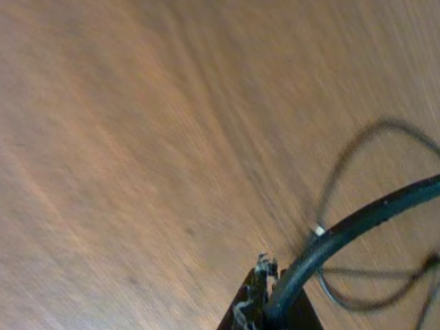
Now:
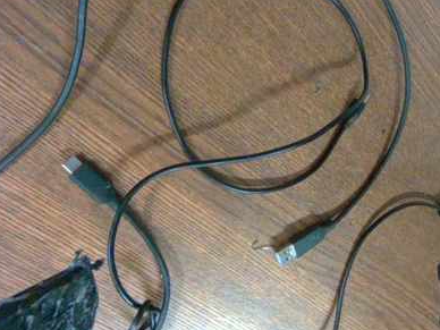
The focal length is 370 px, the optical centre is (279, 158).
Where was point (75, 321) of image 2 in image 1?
on the gripper
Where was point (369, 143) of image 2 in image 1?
[431, 287]
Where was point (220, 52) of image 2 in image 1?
[358, 194]
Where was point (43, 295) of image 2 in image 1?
on the gripper
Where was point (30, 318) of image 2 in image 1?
on the gripper
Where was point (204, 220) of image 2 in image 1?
hidden
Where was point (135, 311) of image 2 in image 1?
out of view
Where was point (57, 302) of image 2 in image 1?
on the gripper
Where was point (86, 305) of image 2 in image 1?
on the gripper
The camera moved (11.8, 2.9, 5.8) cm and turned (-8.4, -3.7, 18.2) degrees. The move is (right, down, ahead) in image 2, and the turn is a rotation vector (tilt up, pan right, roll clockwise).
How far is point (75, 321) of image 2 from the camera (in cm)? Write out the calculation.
Match in image 1: it moves with the camera, so can't triangulate
Depth by eye ≈ 8.4 cm
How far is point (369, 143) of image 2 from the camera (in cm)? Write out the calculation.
Match in image 1: (431, 287)
Lens distortion: small
Corrected for the turn = (431, 287) rotated by (8.4, 3.7, -18.2) degrees = (479, 176)
Disparity in x = 479 − 369 = 110 px
Pixels from centre = 479 − 279 = 200 px
Depth = (focal length × move right − pixels from centre × move ahead) / disparity = (370 × 11.8 − 200 × 5.8) / 110 = (4366 − 1160) / 110 = 3206 / 110 = 29.1 cm
